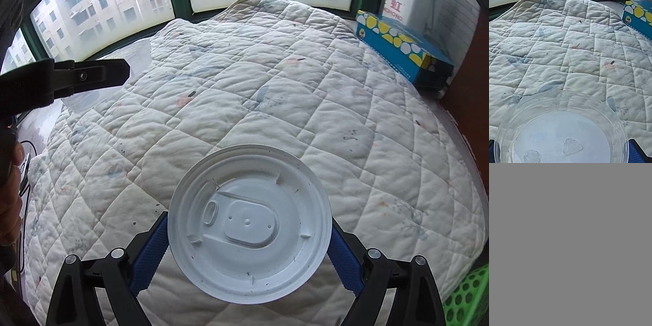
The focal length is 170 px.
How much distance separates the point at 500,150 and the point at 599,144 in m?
0.074

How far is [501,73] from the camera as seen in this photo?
0.291 m

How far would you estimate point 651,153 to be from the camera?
22.1 cm

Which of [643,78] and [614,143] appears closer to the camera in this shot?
[614,143]

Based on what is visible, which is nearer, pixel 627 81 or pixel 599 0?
pixel 627 81

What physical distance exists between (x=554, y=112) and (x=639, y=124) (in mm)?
186

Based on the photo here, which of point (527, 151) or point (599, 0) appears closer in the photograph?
point (527, 151)

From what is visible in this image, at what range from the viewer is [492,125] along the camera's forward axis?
219mm

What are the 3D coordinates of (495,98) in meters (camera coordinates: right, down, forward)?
(-0.122, 0.027, 0.250)

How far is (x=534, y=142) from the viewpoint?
0.116 meters

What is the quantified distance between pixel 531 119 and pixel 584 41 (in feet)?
0.997

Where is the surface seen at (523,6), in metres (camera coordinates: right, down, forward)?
(-0.134, -0.226, 0.446)

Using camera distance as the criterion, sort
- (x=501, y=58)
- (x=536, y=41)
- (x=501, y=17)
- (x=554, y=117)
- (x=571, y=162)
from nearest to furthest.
(x=571, y=162) < (x=554, y=117) < (x=501, y=58) < (x=536, y=41) < (x=501, y=17)

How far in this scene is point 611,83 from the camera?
0.313 metres

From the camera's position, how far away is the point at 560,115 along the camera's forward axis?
0.130 meters

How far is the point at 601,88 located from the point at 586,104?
0.554ft

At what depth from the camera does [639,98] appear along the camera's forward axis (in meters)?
0.297

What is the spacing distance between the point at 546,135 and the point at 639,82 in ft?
0.866

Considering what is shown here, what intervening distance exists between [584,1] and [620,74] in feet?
1.044

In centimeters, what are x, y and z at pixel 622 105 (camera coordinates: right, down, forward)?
(9.1, 4.1, 27.8)

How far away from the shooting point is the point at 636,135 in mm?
241

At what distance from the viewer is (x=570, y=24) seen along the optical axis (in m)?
0.448

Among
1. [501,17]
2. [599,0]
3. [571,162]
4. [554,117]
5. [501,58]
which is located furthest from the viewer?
[599,0]
